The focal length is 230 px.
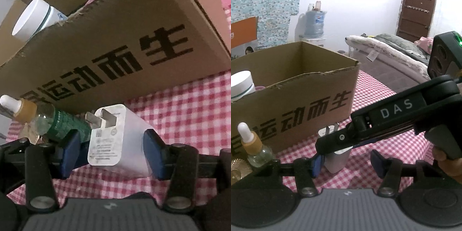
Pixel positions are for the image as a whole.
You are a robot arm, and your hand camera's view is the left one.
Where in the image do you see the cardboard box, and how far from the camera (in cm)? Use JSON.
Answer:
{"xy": [138, 40], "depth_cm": 13.9}

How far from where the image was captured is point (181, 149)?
0.10 meters

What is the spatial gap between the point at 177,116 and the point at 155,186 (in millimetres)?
59

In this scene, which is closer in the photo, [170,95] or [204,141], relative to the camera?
[204,141]

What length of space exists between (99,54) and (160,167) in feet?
0.30

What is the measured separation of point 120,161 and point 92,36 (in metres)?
0.08

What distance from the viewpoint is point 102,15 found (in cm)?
12.1

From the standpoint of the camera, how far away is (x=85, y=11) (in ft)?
0.39

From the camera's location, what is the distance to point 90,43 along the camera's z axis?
14.6 centimetres

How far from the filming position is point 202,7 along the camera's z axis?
0.12m

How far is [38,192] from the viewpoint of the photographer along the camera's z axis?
0.211 ft

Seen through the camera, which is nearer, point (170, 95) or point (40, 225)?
point (40, 225)

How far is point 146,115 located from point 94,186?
8.7 cm

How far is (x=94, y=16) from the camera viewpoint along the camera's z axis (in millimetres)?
122

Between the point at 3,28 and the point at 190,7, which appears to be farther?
the point at 3,28

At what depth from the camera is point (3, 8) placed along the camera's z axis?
3.855ft

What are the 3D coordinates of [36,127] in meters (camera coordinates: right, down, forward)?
(-0.077, 0.013, 0.220)

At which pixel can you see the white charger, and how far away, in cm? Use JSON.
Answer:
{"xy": [118, 142], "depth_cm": 13.1}

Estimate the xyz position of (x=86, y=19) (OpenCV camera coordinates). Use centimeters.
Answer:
(-1.7, -5.5, 12.5)
